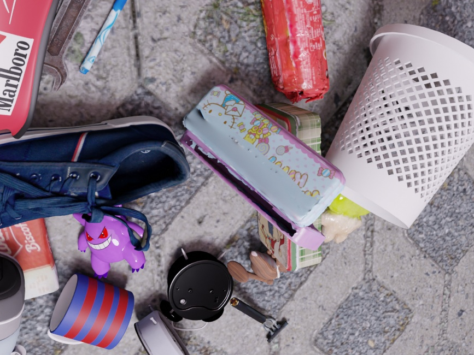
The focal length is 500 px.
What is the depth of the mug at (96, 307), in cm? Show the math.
Opposite edges: (56, 303), (127, 326)
Actual size ≈ 9.6 cm
Apparent size = √((127 - 56)² + (326 - 303)²) = 75 px
Distance = focal length · actual size / apparent size = 500 · 9.6 / 75 = 64.0 cm
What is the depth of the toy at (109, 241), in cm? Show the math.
Opposite edges: (78, 237), (146, 237)
Actual size ≈ 8.4 cm
Apparent size = 146 - 78 = 68 px
Distance = focal length · actual size / apparent size = 500 · 8.4 / 68 = 61.8 cm
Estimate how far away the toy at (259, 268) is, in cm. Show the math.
Opposite edges: (226, 265), (286, 269)
Actual size ≈ 8.4 cm
Apparent size = √((286 - 226)² + (269 - 265)²) = 60 px
Distance = focal length · actual size / apparent size = 500 · 8.4 / 60 = 70.0 cm
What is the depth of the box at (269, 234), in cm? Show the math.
Opposite edges: (289, 104), (289, 271)
Actual size ≈ 22.0 cm
Apparent size = 271 - 104 = 167 px
Distance = focal length · actual size / apparent size = 500 · 22.0 / 167 = 65.9 cm
